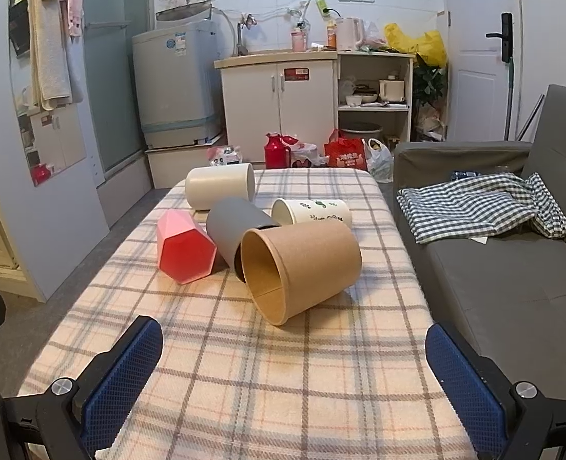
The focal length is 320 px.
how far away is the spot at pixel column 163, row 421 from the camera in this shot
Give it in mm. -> about 196 millimeters
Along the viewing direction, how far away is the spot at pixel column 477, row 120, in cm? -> about 144.6 centimeters
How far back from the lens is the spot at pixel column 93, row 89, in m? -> about 1.382 meters
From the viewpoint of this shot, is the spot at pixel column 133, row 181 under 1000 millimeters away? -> no
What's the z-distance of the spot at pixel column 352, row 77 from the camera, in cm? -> about 189.1 centimeters
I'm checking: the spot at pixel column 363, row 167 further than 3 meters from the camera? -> no
